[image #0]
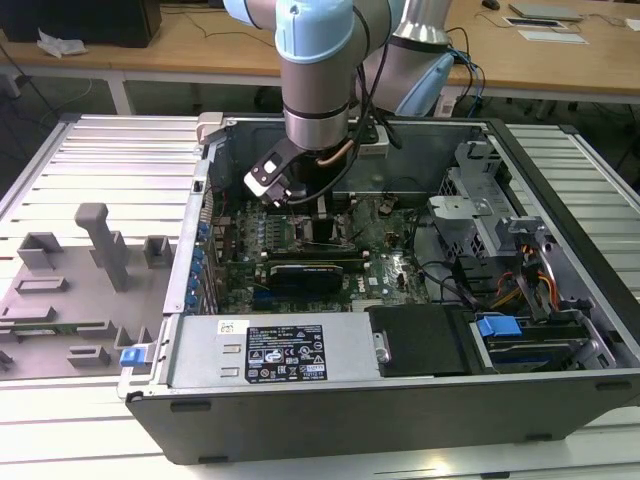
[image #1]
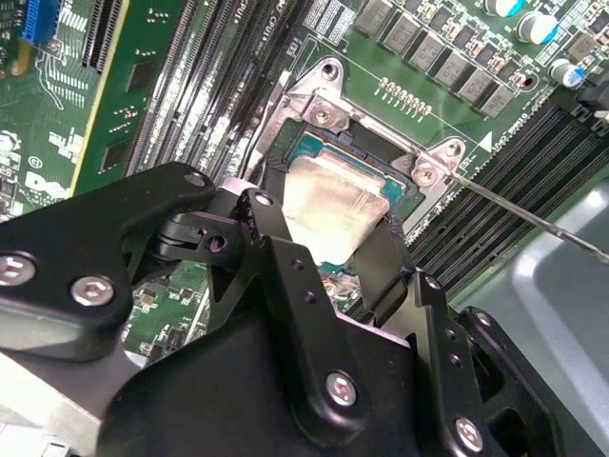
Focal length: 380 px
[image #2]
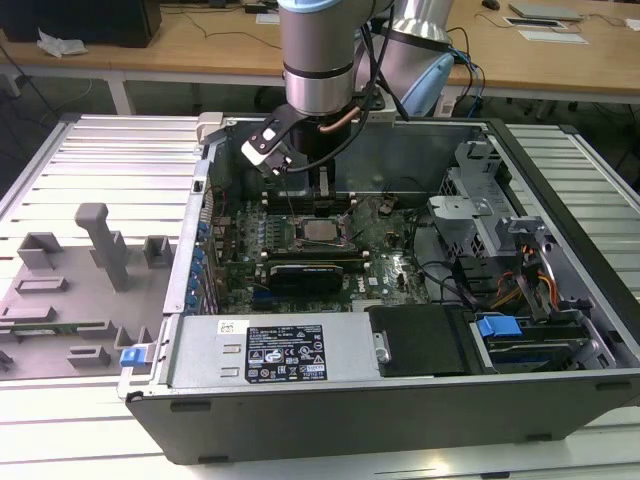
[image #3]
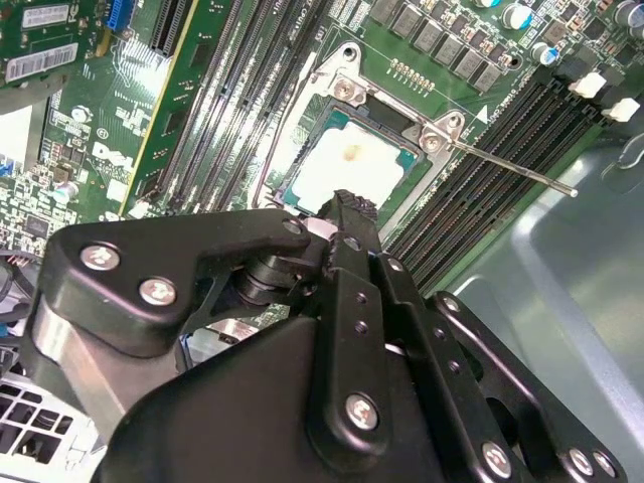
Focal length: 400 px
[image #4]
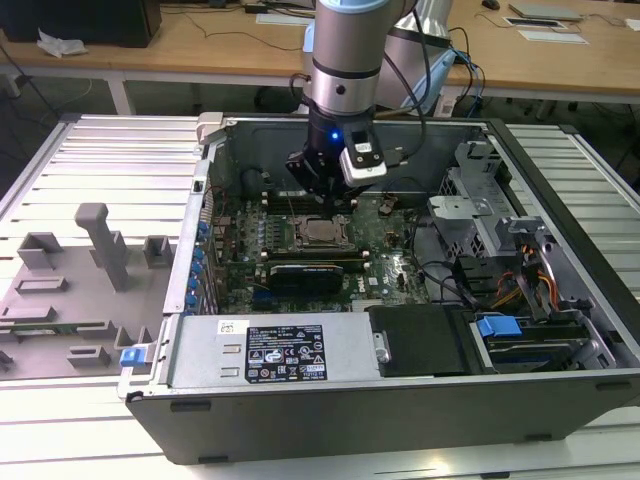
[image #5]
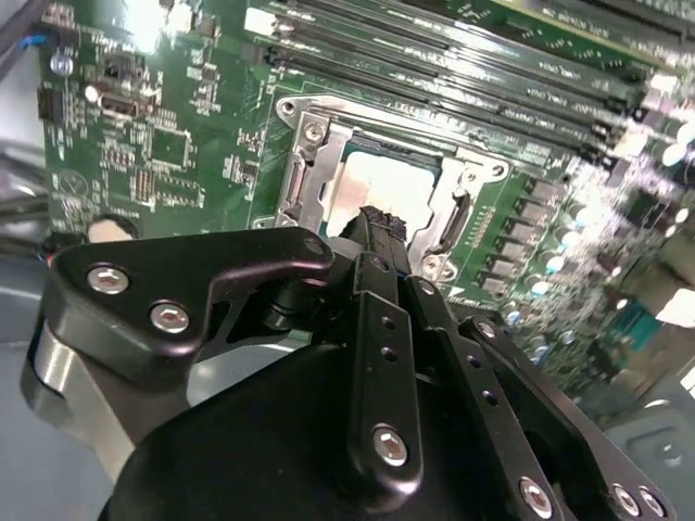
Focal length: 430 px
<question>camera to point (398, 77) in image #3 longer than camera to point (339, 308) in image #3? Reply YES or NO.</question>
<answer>YES</answer>
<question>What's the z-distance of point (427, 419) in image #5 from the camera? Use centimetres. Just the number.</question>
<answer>8.1</answer>
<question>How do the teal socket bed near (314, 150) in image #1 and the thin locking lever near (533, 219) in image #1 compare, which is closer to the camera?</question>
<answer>thin locking lever</answer>
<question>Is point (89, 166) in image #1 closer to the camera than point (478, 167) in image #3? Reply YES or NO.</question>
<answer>YES</answer>
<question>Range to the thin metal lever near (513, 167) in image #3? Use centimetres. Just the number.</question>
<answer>19.0</answer>
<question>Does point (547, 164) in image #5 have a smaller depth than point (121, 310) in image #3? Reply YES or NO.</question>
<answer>NO</answer>
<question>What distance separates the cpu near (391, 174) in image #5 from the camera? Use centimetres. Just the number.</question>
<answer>18.1</answer>
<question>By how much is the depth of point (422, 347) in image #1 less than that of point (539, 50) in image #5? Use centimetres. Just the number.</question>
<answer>7.4</answer>
